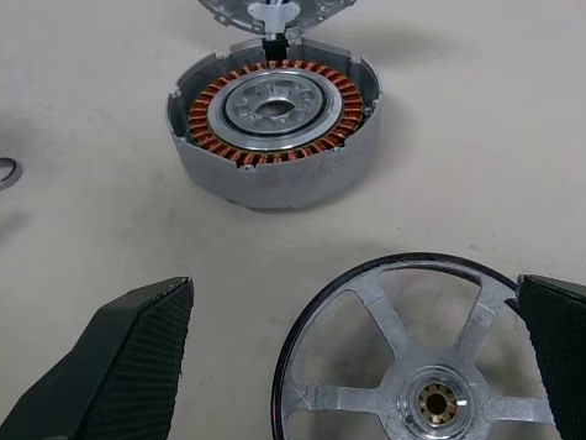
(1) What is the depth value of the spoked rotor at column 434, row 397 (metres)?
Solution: 0.124 metres
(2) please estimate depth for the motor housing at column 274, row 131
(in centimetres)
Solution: 20.6 centimetres
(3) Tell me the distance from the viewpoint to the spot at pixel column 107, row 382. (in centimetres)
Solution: 6.4 centimetres
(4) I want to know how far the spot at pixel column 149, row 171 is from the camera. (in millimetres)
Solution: 233 millimetres
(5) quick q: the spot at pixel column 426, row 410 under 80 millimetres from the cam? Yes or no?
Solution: No
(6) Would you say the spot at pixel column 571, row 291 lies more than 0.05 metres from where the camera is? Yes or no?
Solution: Yes
